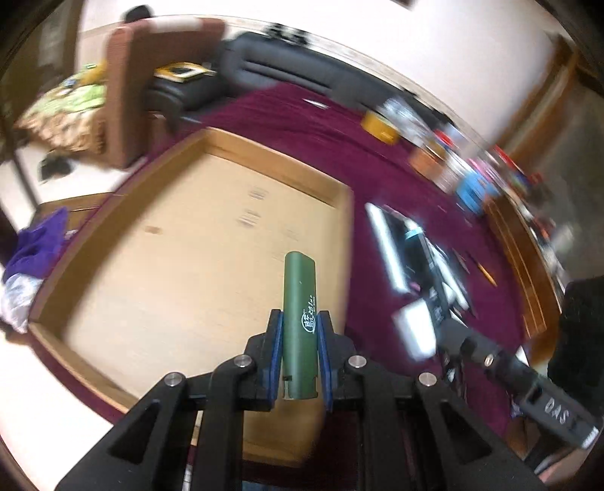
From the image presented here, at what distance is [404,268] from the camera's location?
276mm

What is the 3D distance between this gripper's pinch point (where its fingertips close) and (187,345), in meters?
0.088

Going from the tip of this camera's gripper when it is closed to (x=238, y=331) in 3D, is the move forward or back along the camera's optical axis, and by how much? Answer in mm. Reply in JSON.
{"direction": "forward", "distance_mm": 35}

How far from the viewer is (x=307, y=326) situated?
0.353 ft

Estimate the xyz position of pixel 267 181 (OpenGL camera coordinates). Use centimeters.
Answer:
(-4.2, 9.2, -28.2)

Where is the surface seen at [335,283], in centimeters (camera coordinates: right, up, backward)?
(3.5, -2.9, -22.7)

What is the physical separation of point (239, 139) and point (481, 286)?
1.642ft

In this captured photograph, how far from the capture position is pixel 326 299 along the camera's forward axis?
21.2cm

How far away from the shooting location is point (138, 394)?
107mm

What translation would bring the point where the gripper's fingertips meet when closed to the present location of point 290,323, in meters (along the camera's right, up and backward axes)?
(-0.005, 0.002, 0.023)

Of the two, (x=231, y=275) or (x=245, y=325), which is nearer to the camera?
(x=245, y=325)

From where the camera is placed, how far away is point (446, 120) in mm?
1287

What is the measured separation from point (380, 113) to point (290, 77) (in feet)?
2.034

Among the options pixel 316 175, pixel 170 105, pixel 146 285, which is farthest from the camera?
pixel 170 105

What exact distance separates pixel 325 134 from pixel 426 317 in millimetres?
401

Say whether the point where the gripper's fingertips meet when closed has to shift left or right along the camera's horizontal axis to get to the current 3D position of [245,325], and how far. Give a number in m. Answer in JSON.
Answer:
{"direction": "left", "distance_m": 0.042}

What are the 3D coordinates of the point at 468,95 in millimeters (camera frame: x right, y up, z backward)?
(1314, 1242, -1130)

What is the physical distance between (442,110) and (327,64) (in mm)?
953

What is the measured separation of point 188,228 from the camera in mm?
201

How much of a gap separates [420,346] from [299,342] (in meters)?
0.178

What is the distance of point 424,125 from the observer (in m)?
1.198

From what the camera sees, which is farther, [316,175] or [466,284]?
[466,284]

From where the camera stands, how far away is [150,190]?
7.50 inches

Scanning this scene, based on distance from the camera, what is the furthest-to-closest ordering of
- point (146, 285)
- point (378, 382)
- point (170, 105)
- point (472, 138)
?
point (472, 138) > point (170, 105) > point (146, 285) > point (378, 382)

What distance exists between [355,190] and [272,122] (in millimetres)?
206

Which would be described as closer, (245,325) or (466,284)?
(245,325)

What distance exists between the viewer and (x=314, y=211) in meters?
0.284
